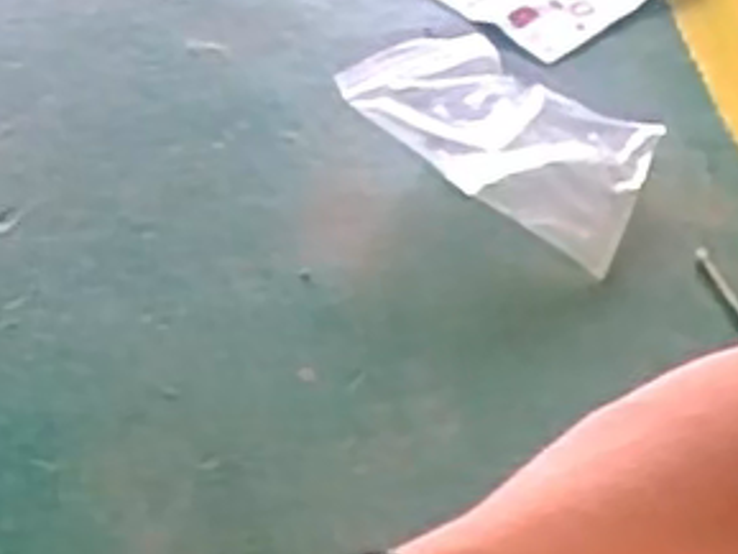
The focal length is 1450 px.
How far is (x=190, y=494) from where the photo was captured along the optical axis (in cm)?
68.2

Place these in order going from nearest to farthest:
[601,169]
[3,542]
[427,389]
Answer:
[3,542], [427,389], [601,169]

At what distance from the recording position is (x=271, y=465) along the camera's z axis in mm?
697

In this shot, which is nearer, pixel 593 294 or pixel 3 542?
pixel 3 542

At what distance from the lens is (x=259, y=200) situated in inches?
32.30

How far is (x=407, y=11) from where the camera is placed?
37.50 inches

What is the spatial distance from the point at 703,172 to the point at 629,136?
0.048 meters

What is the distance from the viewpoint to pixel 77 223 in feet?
2.600

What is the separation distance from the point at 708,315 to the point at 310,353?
0.215m

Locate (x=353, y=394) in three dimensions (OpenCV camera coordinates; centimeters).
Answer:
(-0.8, 5.8, 72.9)

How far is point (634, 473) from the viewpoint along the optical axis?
0.335m

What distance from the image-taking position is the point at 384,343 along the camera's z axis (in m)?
0.747

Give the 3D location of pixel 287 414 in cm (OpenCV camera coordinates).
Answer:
(-4.1, 6.8, 71.7)

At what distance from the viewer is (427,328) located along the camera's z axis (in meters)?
0.756

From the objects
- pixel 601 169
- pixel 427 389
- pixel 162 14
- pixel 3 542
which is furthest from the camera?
pixel 162 14

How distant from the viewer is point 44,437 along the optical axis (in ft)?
2.278

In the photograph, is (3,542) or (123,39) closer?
(3,542)

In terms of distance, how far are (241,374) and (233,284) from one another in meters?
0.061

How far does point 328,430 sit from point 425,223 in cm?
15.0

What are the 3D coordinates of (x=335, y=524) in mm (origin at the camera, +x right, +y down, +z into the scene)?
(-16, 116, 688)

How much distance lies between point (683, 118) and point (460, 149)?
14.8 cm

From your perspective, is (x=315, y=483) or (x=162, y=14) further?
(x=162, y=14)

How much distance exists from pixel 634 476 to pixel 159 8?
0.663 m
